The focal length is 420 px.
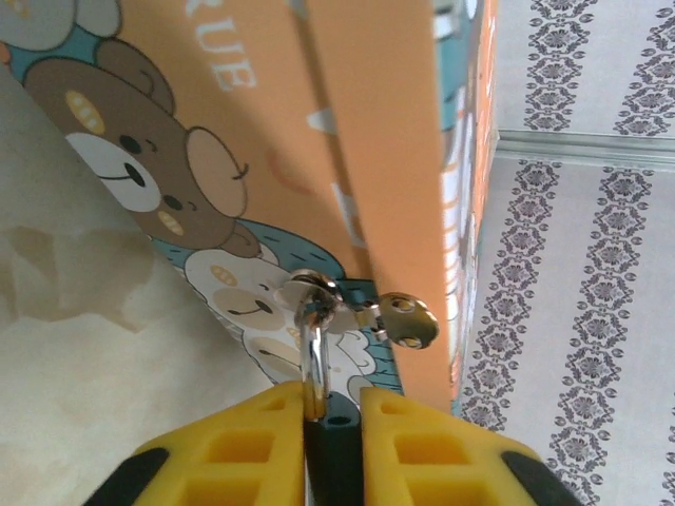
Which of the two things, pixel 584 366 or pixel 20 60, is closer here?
pixel 20 60

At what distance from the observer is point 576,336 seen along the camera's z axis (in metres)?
0.631

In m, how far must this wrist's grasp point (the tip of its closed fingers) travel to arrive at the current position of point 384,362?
0.022

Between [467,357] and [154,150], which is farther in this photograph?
[467,357]

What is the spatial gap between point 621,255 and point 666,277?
64 mm

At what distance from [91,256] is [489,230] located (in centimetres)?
71.5

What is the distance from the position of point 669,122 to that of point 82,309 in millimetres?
794

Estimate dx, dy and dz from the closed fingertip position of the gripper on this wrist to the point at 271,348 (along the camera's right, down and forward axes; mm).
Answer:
(-19, -6, 34)

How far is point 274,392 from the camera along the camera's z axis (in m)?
0.086

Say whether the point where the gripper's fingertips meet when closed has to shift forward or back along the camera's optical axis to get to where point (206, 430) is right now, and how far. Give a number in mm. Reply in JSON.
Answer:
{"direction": "back", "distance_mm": 23}

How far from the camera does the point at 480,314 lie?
69.4 centimetres

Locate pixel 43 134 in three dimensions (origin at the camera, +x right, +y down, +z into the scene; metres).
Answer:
(-0.064, -0.027, 0.092)

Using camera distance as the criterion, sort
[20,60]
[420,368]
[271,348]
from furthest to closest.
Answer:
[271,348]
[420,368]
[20,60]

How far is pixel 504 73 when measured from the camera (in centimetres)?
62.3

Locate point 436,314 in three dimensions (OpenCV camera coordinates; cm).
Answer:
(2.0, 1.1, 7.8)

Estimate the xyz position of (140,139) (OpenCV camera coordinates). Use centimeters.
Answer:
(-3.0, -1.8, 6.5)

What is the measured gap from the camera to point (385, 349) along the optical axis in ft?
0.340

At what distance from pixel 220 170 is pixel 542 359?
0.692 meters

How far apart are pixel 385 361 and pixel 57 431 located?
0.290 ft

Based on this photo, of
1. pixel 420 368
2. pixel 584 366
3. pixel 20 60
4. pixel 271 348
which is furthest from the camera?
pixel 584 366

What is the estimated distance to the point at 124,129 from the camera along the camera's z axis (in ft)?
0.209

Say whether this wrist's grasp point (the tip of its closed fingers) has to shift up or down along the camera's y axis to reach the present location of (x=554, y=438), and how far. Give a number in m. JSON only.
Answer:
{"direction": "down", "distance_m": 0.231}

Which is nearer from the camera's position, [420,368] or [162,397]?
[420,368]

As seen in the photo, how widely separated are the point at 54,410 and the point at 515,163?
0.792 m

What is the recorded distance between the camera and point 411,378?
0.356 feet

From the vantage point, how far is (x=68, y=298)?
0.104m

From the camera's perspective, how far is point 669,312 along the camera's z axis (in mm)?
598
